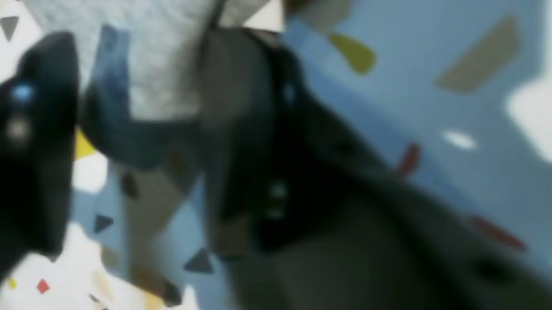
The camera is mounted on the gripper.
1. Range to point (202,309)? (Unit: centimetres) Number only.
13.9
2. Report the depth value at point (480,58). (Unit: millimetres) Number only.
91
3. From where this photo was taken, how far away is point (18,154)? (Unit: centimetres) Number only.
7.9
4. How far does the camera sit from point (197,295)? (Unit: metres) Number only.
0.138
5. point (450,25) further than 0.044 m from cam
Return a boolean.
True
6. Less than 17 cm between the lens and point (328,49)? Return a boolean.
True
